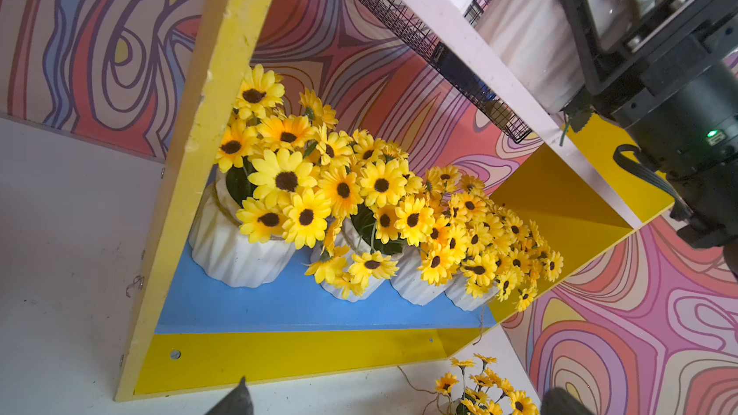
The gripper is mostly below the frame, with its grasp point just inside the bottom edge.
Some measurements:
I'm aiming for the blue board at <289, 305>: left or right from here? Left.
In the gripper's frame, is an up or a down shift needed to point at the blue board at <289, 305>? Down.
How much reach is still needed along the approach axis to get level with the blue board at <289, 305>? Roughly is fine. ~0.18 m.
